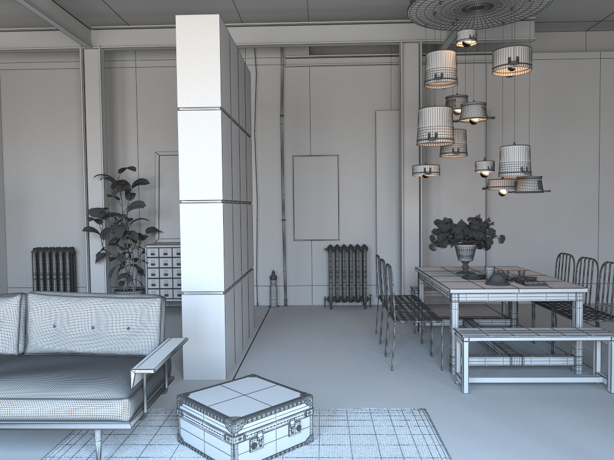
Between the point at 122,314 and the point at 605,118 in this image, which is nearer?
the point at 122,314

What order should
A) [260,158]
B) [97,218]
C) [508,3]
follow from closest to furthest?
[508,3]
[97,218]
[260,158]

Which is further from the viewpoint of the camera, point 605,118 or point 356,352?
point 605,118

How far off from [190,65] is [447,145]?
2.97 meters

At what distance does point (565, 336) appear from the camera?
4310 mm

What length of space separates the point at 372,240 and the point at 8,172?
231 inches

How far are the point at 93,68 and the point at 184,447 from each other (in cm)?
611

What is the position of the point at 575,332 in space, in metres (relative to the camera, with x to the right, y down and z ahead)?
(2.24, 0.85, 4.43)

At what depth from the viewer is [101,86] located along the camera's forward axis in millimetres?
7623

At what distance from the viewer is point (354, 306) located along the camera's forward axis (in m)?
8.20

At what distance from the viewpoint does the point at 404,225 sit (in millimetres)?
7673

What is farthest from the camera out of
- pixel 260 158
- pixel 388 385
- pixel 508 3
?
pixel 260 158

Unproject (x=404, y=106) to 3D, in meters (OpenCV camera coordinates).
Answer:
(1.39, -1.76, 7.60)

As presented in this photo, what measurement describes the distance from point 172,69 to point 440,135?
463 cm

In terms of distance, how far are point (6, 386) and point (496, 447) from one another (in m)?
3.06

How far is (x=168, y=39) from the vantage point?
25.1 feet

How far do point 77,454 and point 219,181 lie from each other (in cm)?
240

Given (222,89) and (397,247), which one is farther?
(397,247)

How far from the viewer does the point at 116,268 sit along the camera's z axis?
8.45m

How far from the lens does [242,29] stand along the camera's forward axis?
7602mm

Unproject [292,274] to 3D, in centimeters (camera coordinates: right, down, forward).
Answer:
(-22, 70, 837)

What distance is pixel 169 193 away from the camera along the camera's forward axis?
829cm

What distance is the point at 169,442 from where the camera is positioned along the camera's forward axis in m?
3.50
